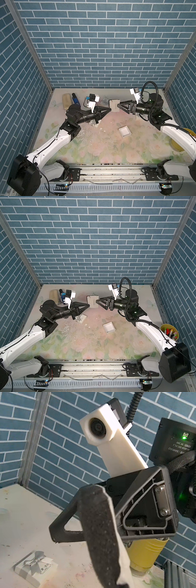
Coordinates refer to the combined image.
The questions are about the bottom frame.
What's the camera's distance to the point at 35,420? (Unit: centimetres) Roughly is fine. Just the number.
78
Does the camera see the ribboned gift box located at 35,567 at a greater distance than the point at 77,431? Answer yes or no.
No
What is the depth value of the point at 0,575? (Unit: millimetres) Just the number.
460
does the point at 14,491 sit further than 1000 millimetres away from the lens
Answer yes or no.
No
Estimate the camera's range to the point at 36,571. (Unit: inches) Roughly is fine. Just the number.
19
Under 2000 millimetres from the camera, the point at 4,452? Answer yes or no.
Yes
